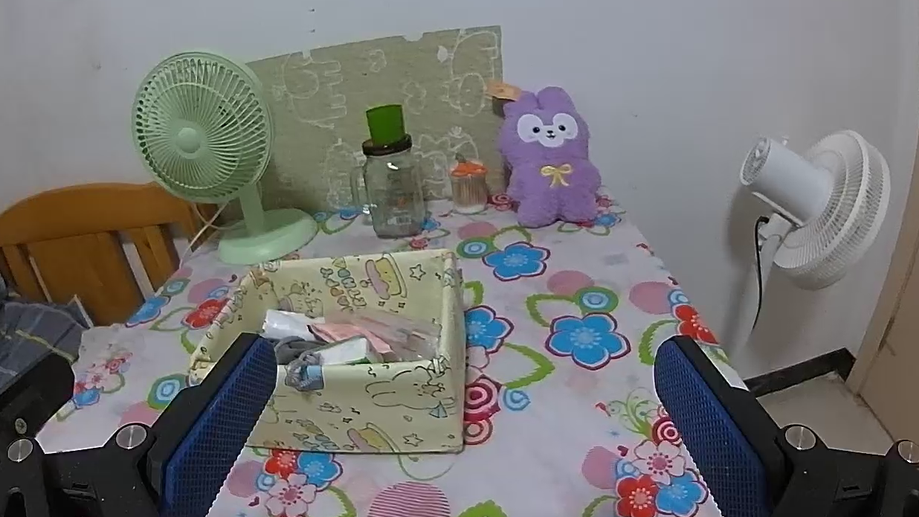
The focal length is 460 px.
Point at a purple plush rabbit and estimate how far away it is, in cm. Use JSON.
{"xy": [551, 160], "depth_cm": 64.2}
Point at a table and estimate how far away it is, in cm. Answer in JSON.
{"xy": [541, 515], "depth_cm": 25.0}
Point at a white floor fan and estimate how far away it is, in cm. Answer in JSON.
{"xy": [816, 204], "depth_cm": 59.3}
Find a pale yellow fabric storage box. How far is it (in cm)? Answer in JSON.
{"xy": [393, 411], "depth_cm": 28.5}
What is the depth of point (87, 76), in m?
0.676
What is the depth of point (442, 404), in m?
0.284
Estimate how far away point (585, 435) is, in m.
0.310
